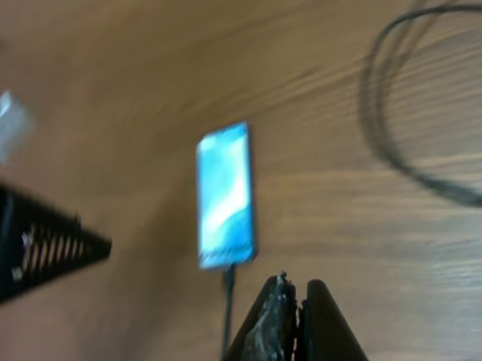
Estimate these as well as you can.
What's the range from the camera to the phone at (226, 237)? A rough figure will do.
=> 46 cm or so.
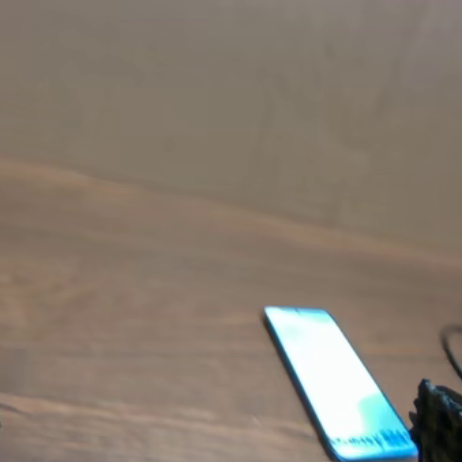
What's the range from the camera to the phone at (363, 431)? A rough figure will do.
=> 32 cm or so.
